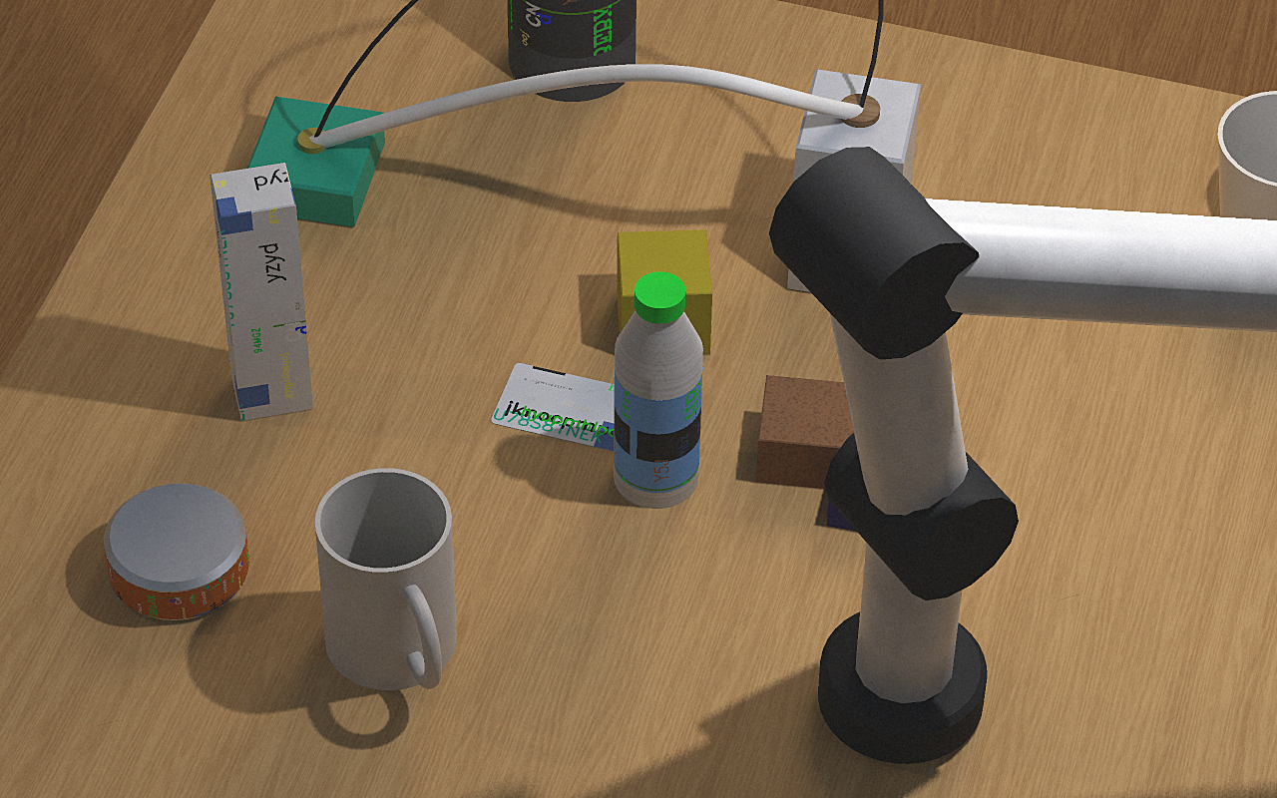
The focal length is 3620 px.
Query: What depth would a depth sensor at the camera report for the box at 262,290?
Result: 2.19 m
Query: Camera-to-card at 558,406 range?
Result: 2.29 m
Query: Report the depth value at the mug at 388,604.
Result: 2.07 m
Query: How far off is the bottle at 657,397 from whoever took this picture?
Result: 2.15 m
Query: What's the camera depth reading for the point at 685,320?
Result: 2.14 m
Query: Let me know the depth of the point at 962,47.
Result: 2.52 m
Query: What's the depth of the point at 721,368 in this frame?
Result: 2.31 m
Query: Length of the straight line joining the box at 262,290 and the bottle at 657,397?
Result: 0.25 m
